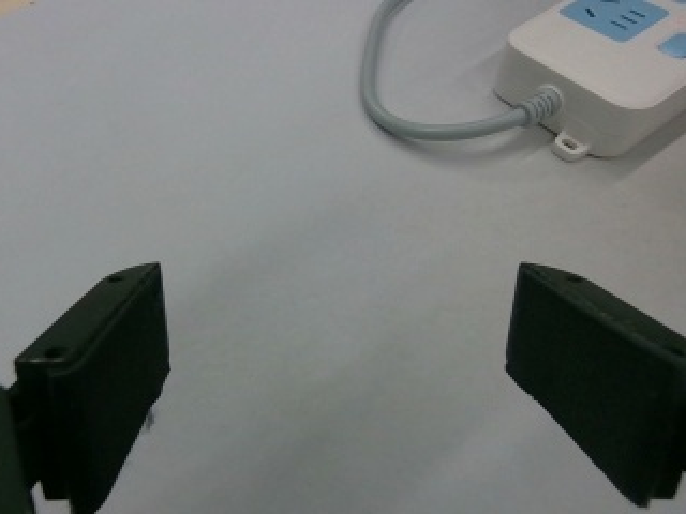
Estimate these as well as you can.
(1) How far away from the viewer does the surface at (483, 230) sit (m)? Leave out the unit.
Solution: 0.19
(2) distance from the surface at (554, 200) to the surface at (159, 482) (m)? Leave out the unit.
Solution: 0.18
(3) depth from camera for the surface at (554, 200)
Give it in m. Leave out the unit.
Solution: 0.20
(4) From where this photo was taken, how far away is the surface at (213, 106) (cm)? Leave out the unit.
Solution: 24
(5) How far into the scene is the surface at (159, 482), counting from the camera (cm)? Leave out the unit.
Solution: 14
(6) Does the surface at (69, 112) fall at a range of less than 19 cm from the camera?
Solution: No.
